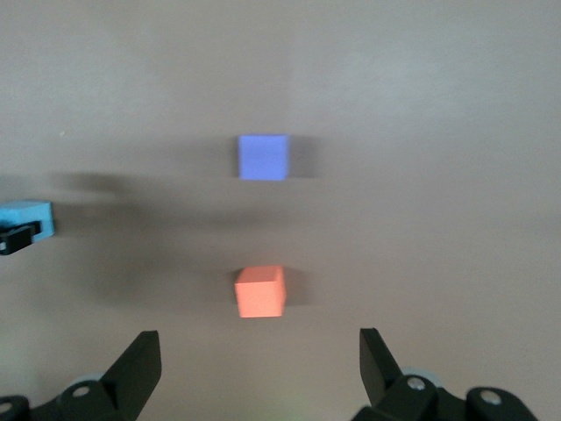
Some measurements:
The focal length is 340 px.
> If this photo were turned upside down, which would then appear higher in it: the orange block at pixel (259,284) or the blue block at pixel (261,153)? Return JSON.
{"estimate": "the orange block"}
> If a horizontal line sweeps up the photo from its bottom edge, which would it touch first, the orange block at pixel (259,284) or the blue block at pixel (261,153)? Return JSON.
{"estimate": "the orange block"}
